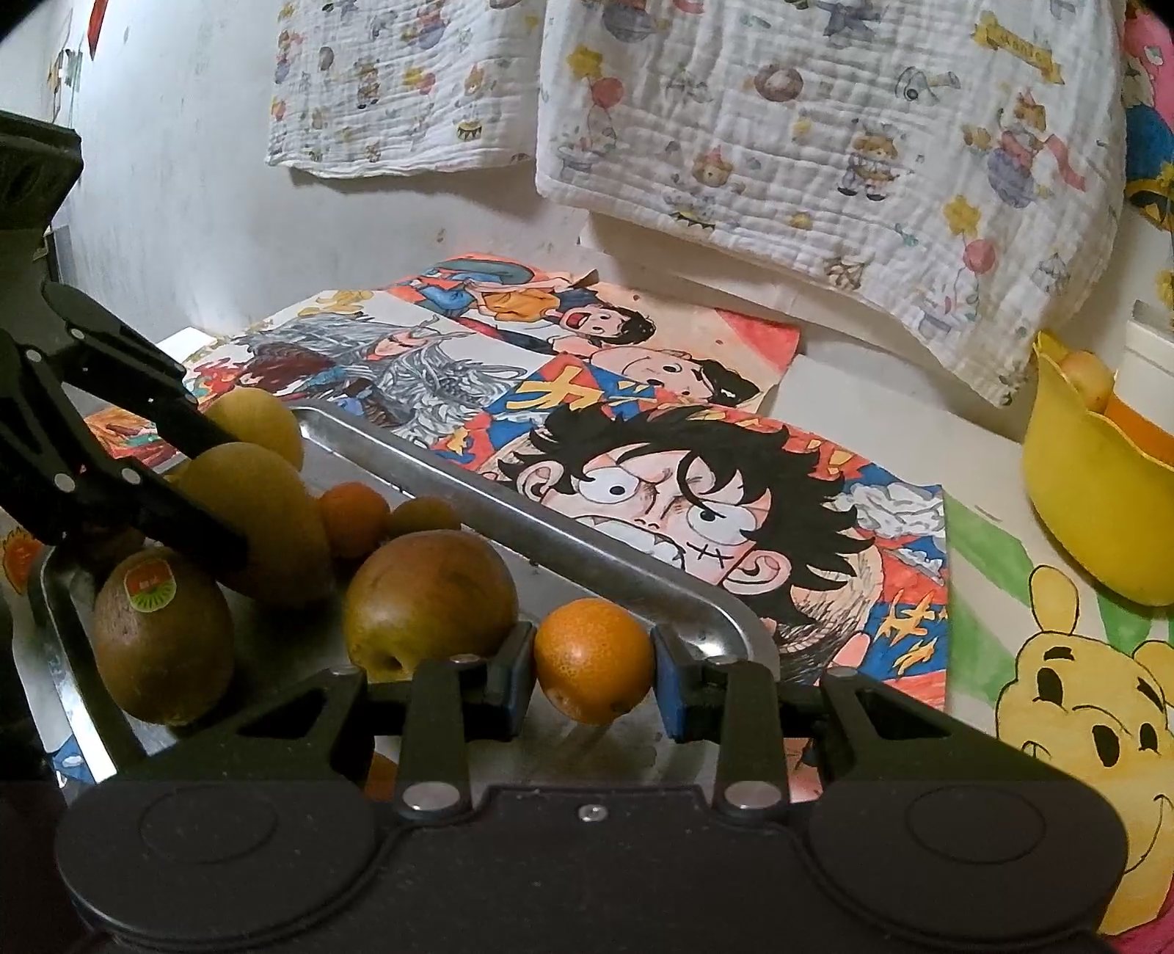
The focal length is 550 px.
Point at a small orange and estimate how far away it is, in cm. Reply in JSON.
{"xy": [593, 657], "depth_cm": 12.4}
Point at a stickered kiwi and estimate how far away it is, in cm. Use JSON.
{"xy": [162, 646], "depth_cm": 11.9}
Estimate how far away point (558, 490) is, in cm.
26.3
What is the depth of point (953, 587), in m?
0.222
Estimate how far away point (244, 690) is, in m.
0.158
